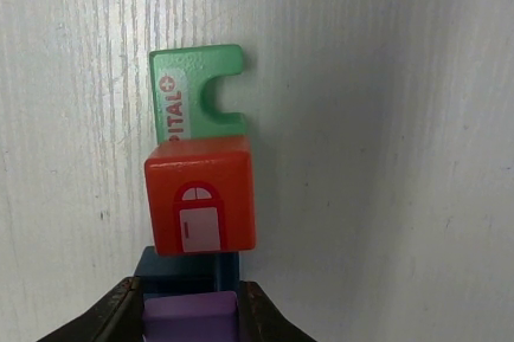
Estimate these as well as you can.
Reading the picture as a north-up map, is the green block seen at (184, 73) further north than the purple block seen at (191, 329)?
Yes.

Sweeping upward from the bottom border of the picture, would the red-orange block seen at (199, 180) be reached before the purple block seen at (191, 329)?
No.

